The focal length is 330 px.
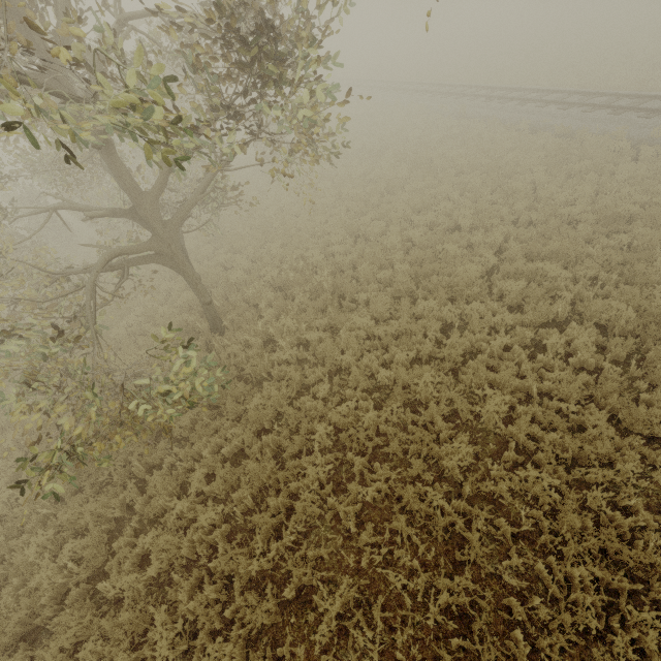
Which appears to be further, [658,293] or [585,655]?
[658,293]

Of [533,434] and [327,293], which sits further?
[327,293]

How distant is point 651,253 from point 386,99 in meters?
23.8

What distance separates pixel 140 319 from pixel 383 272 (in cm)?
839

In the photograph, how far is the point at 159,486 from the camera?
6562 millimetres

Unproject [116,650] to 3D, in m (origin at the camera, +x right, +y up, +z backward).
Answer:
(-3.24, -4.84, -5.00)

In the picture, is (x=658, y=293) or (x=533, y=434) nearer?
(x=533, y=434)

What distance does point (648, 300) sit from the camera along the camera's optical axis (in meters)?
7.50

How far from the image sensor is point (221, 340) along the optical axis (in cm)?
956

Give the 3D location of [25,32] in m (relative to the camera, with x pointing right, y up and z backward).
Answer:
(-4.93, 4.81, -5.34)

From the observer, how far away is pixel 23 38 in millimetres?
2754

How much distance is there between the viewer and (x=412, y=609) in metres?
4.91

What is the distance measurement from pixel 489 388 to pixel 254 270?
8.84 m

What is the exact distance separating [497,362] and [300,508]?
5.00 m

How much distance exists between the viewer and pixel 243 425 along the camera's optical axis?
7188 mm

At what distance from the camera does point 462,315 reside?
8.80 m

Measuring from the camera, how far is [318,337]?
29.6 feet

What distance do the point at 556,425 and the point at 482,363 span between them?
1931mm

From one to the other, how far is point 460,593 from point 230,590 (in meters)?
3.69

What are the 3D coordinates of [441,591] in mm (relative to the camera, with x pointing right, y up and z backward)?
(1615, -3794, -4809)

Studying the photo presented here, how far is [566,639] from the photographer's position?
14.4 feet

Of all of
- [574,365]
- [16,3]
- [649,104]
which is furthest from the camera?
[649,104]

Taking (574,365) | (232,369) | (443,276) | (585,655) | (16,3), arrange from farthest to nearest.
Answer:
1. (443,276)
2. (232,369)
3. (574,365)
4. (16,3)
5. (585,655)
